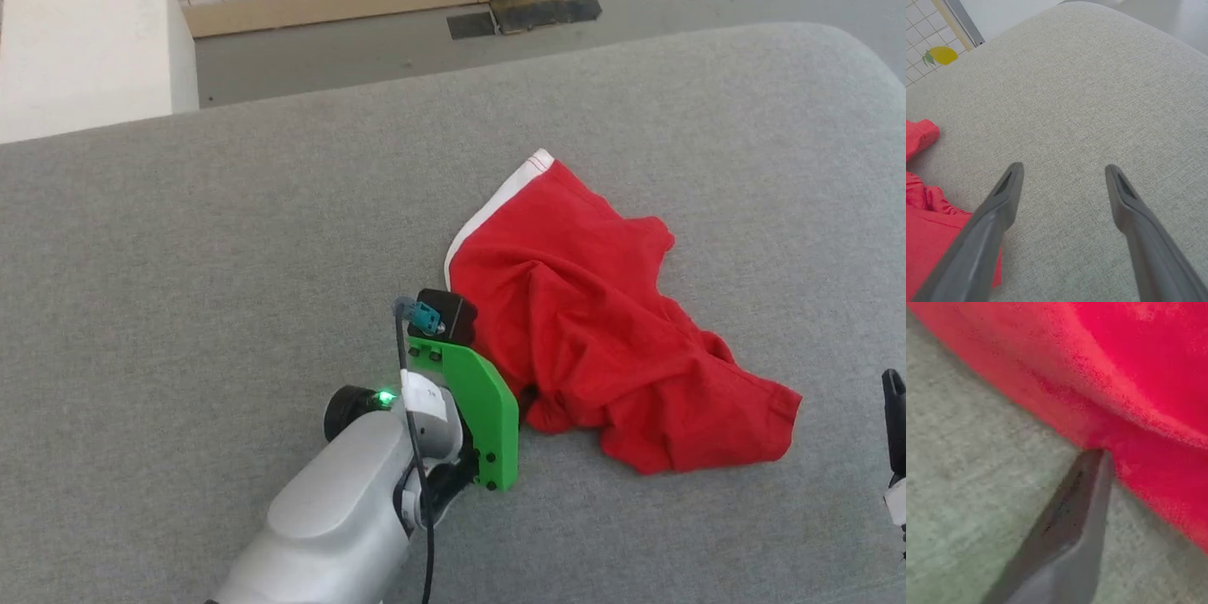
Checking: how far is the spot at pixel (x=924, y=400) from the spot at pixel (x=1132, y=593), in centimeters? 6 cm.
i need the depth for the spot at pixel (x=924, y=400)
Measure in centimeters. 10 cm.
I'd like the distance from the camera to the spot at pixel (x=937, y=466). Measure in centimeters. 10 cm.
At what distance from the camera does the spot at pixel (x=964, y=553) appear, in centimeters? 10 cm.
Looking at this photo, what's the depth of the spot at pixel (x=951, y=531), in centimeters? 10 cm.
